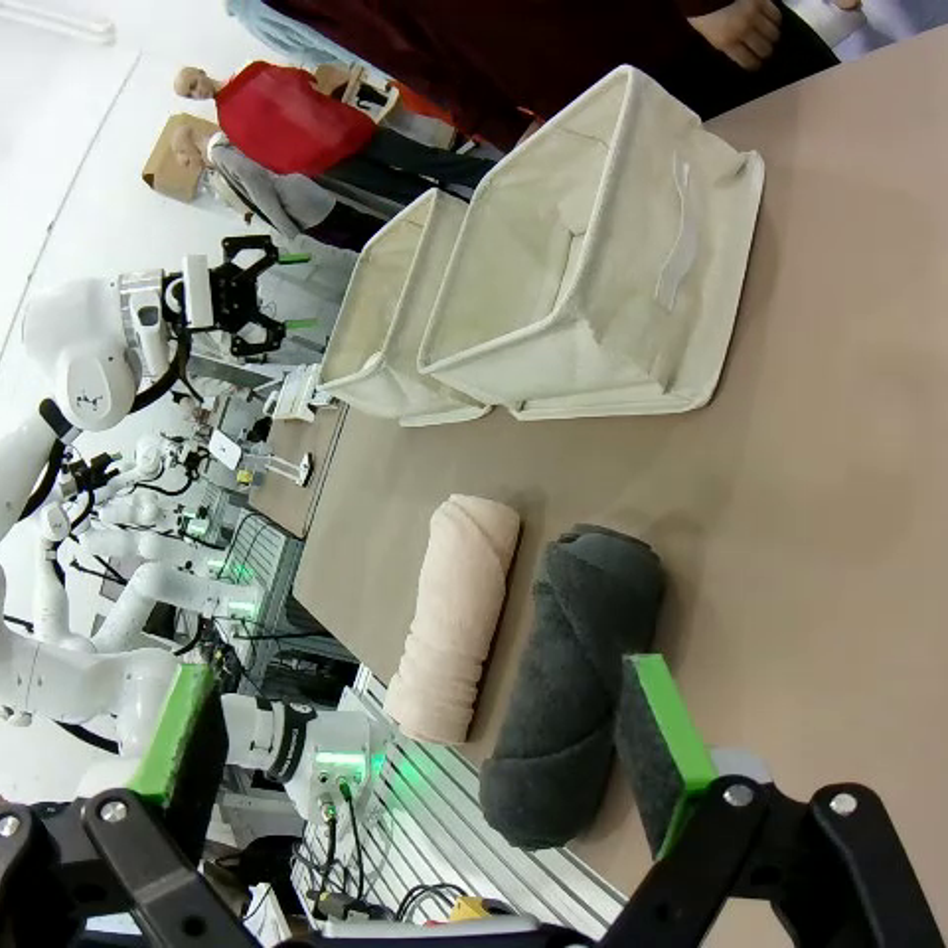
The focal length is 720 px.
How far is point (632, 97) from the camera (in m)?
0.423
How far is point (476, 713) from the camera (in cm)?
60.5
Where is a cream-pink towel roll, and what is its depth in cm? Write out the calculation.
Position in the image: (471, 544)
Endpoints: (422, 737), (482, 498)
Size in pixels = sqrt((482 - 422)**2 + (737 - 498)**2) = 246 px
Real size ~ 21.2 cm
Depth = focal length * real size / size in pixels = 720 * 21.2 / 246 = 62.0 cm
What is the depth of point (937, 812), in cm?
23.7
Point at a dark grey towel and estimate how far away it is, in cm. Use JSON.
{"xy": [599, 581], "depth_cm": 41.9}
